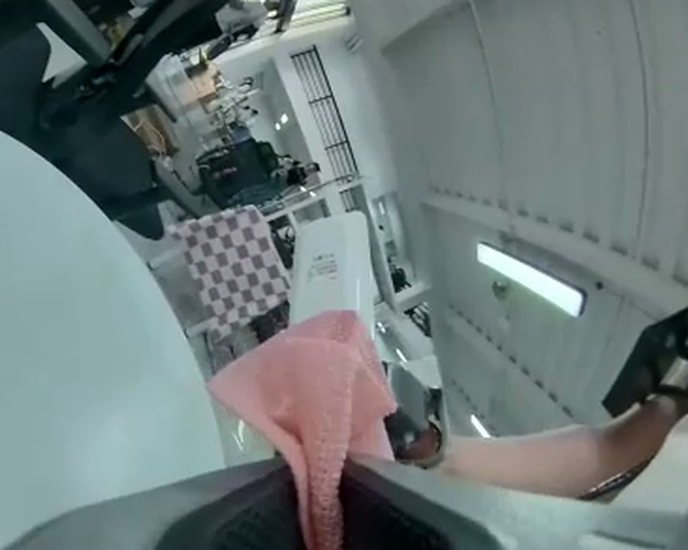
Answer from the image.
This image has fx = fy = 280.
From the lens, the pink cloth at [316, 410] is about 0.09 metres away.
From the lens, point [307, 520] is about 0.08 metres away.
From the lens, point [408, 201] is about 3.90 metres away.
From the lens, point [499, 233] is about 2.78 metres away.
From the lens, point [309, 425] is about 0.09 metres away.
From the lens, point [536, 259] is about 2.40 metres away.
